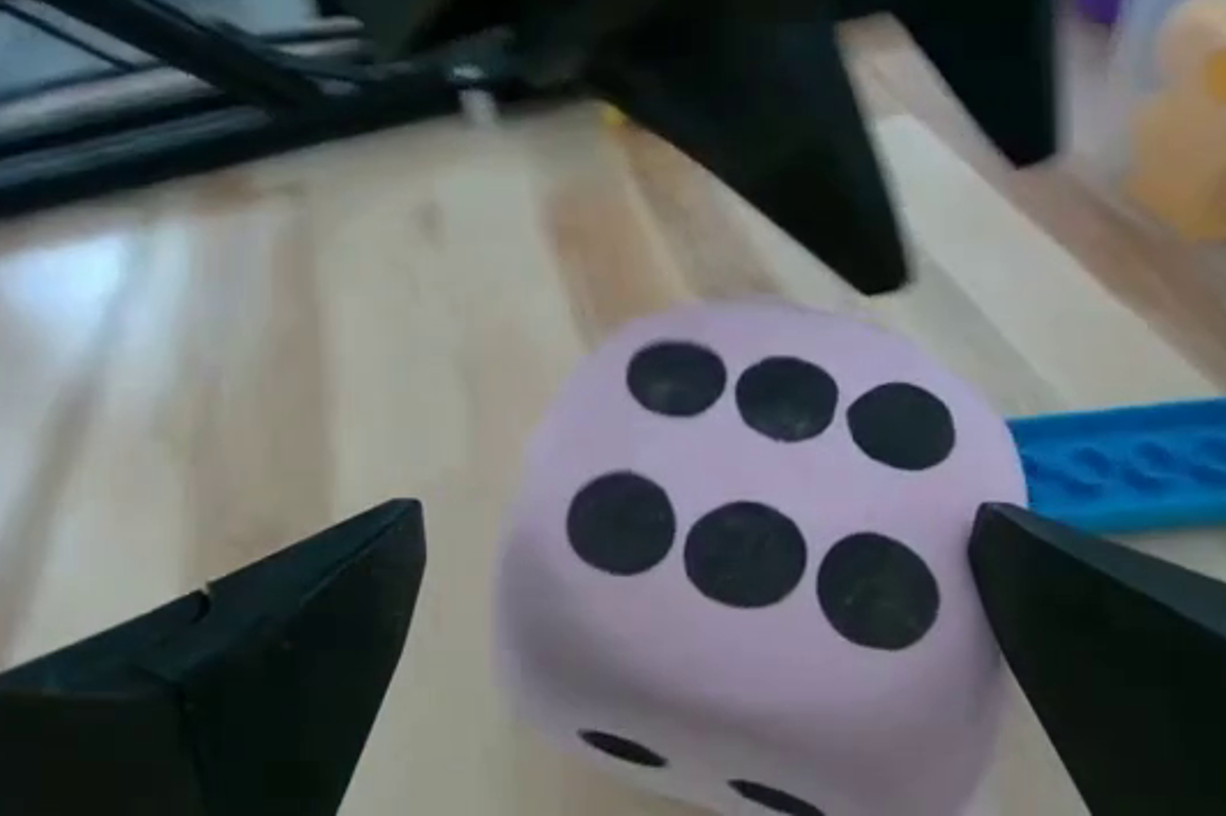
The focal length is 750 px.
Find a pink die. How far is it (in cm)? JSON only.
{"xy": [747, 646], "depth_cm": 10.1}
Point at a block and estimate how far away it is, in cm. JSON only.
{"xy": [1222, 169], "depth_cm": 25.4}
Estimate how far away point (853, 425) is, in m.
0.120
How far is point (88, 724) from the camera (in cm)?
5.0
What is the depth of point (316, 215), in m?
0.323
